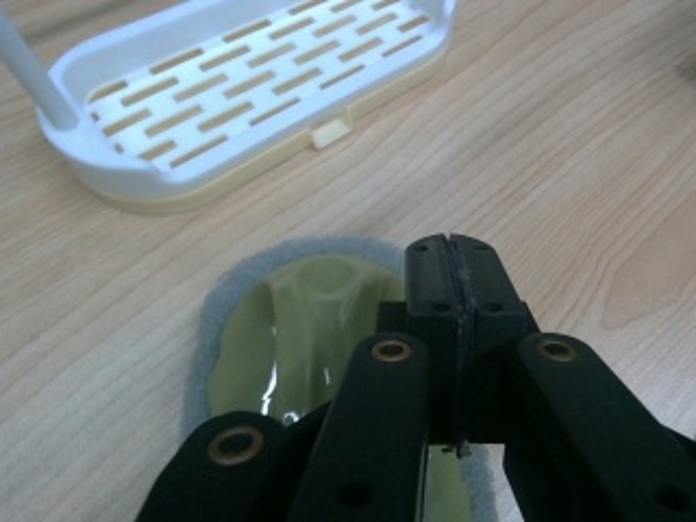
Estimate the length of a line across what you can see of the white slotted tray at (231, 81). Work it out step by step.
True size ≈ 15.6 cm
Edges: (54, 145), (452, 25)
Size in pixels = sqrt((452 - 54)^2 + (145 - 25)^2) = 416 px
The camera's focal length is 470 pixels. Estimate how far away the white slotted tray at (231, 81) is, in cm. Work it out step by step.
Distance = focal length * true size / size in pixels = 470 * 15.6 / 416 = 17.6 cm
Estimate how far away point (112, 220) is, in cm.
16.7
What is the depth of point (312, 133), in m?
0.183
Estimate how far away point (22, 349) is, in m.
0.145
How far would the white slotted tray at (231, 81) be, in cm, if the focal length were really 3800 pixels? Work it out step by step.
Distance = focal length * true size / size in pixels = 3800 * 15.6 / 416 = 142.5 cm
